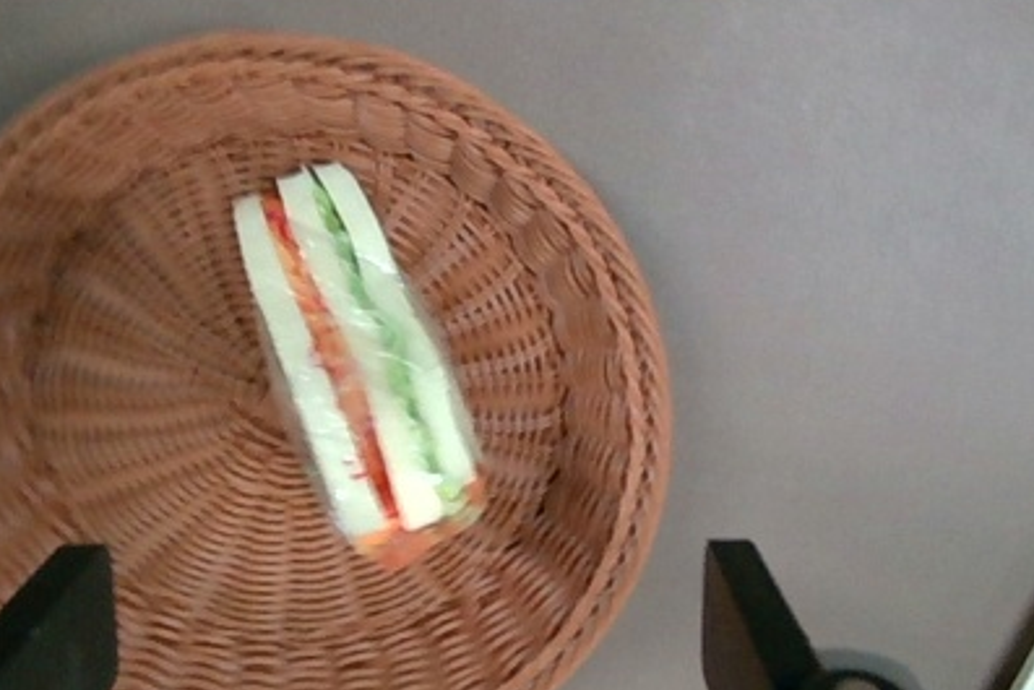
1. For someone standing behind the camera and looking the same way, is the sandwich at pixel (355, 352) to their left or right?
Options: left | right
left
2. Would pulling the basket at pixel (42, 261) to the left bring it closer to the centre of the photo?
Options: yes | no
no
3. Does the right half of the photo contain less or more of the sandwich at pixel (355, 352) than the left half?
Options: more | less
less
